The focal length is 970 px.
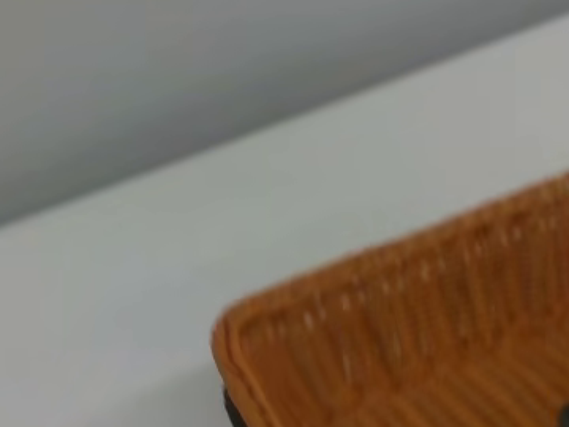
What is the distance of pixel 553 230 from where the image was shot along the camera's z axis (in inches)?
22.05

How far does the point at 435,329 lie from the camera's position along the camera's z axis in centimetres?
56.5

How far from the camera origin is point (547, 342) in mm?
585

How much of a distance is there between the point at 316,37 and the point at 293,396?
387 mm

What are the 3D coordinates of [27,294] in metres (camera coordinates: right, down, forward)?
(-0.191, 0.061, 0.714)

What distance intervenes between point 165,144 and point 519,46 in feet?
1.066

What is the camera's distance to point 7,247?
0.757 metres

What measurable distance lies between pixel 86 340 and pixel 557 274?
1.048 ft

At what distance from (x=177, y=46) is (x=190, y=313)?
228mm

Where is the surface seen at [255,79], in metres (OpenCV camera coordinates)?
(-0.025, -0.114, 0.834)

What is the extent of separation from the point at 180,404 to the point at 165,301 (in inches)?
3.68

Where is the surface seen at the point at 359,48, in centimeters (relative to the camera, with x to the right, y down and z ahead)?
(6.6, -14.6, 86.4)

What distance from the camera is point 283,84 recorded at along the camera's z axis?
0.850m

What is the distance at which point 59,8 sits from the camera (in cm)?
71.7

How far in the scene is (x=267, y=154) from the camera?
0.803 metres

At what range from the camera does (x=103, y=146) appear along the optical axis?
807mm

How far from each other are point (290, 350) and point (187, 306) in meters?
0.170

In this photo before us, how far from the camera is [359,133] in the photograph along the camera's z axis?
0.806 metres
